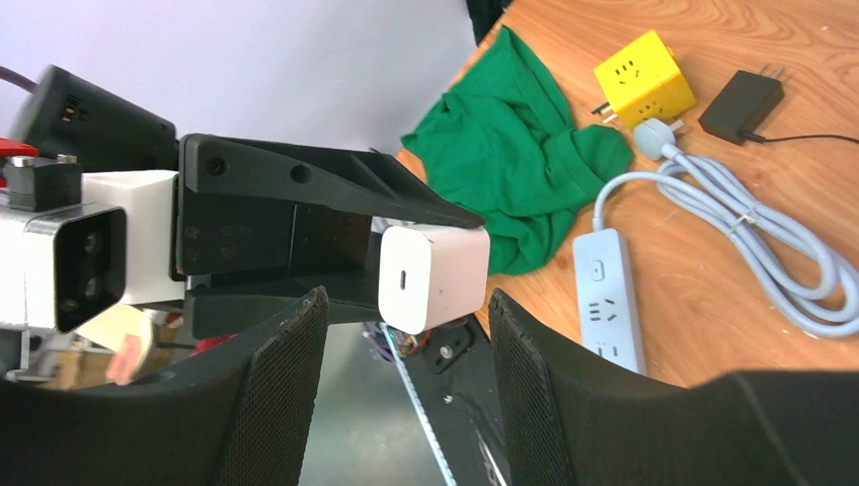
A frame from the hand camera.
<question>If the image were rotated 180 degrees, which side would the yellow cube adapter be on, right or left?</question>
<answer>Left</answer>
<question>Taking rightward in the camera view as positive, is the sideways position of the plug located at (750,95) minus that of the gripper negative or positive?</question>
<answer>Positive</answer>
